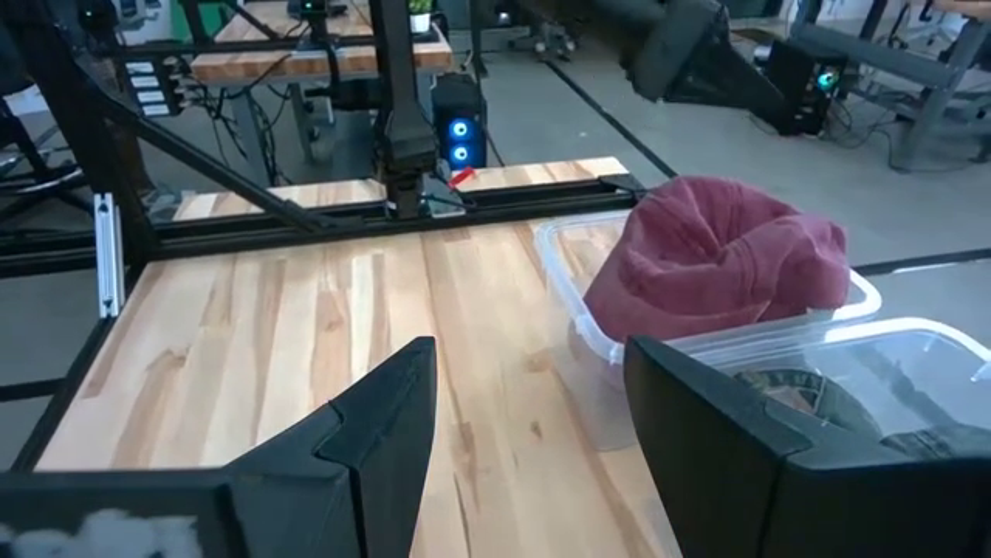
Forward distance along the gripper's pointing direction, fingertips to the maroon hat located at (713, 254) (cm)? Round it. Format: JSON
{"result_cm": 32}

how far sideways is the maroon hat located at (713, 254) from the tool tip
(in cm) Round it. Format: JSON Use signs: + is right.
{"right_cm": 18}

